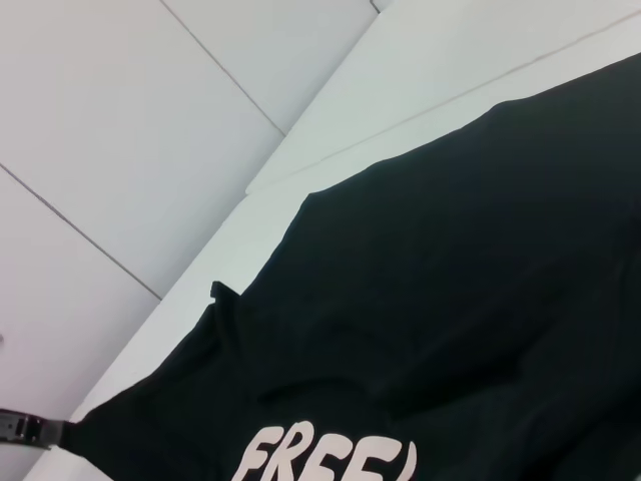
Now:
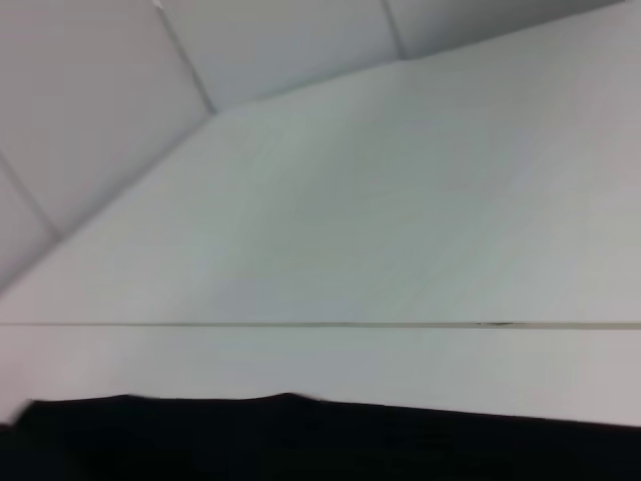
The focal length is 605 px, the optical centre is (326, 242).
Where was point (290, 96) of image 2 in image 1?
out of view
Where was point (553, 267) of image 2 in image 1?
out of view
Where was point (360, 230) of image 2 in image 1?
[520, 15]
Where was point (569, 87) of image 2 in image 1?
out of view
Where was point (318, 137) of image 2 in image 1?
out of view
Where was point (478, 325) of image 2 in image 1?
[626, 16]
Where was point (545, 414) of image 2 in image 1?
out of view
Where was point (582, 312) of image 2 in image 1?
out of view
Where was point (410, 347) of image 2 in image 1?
[573, 51]
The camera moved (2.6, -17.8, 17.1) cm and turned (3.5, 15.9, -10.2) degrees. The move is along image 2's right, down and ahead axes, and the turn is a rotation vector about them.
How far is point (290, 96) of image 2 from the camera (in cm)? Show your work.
Match in image 1: out of view, so can't triangulate
Estimated depth ~ 109.9 cm
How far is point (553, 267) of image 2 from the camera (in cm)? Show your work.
Match in image 1: out of view, so can't triangulate
Estimated depth ~ 42.6 cm
